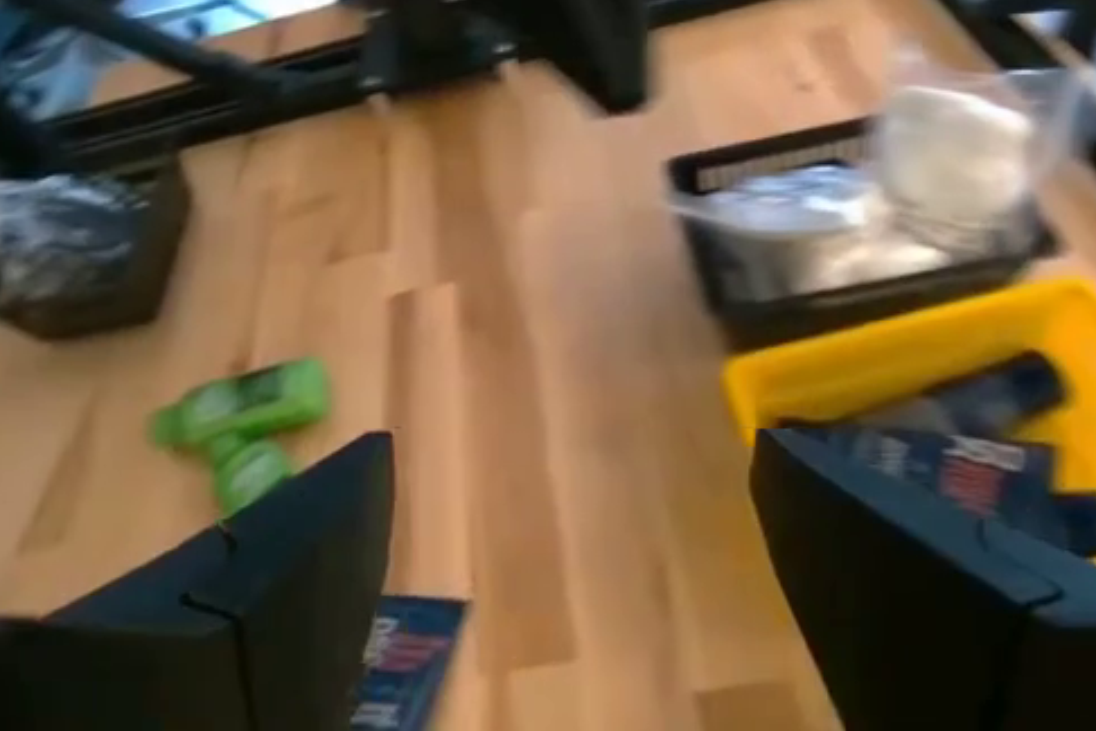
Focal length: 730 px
How far away from the viewer does the bright green bottle at pixel (255,404) sit, in centimetres? A rough figure will do.

39 centimetres

Between the bright green bottle at pixel (255,404) and the dark blue packet at pixel (416,621), what's the distance, in centimetres? A rough figure will do.

15 centimetres

Camera-to-dark blue packet at pixel (416,621) range, in centimetres? A rough figure will do.

32 centimetres

